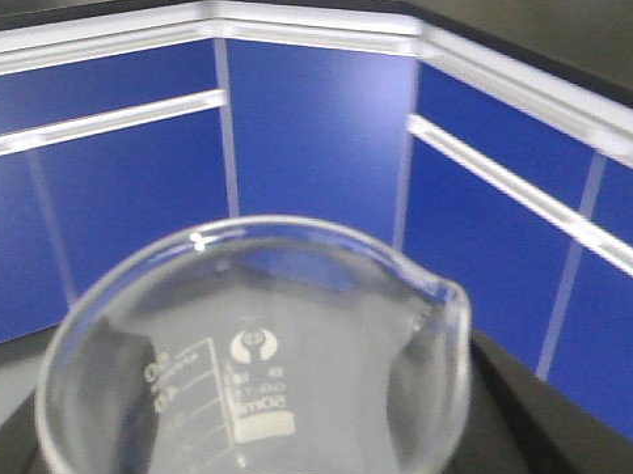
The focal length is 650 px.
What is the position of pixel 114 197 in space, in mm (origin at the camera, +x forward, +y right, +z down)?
(1290, -408, -81)

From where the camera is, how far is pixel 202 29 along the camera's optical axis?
1.21m

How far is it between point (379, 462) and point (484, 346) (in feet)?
0.09

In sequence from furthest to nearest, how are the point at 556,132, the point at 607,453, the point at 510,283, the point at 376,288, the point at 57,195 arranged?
1. the point at 57,195
2. the point at 510,283
3. the point at 556,132
4. the point at 376,288
5. the point at 607,453

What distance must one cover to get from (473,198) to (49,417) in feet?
3.54

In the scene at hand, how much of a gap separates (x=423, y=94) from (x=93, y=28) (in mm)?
592

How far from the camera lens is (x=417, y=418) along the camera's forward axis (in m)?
0.10

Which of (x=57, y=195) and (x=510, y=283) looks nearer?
(x=510, y=283)

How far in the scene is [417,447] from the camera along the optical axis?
0.311 ft

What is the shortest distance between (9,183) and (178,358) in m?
1.19

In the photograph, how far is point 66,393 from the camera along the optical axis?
9.2cm

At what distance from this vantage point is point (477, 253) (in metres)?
1.16

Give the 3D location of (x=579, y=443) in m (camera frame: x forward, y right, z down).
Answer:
(0.082, 0.031, 0.025)

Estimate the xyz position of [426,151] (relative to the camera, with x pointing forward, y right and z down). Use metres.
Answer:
(1.198, 0.201, -0.158)

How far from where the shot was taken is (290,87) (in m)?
1.24

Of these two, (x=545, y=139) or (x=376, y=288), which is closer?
(x=376, y=288)

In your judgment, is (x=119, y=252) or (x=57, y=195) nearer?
(x=57, y=195)

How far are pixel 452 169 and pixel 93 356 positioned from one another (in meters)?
1.09

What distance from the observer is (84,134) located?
3.911 feet

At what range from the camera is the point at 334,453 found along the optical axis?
11.9 cm

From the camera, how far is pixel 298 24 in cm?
116.0

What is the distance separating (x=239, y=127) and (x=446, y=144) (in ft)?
1.42

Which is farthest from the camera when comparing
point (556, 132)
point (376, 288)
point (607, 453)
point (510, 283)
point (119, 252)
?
point (119, 252)
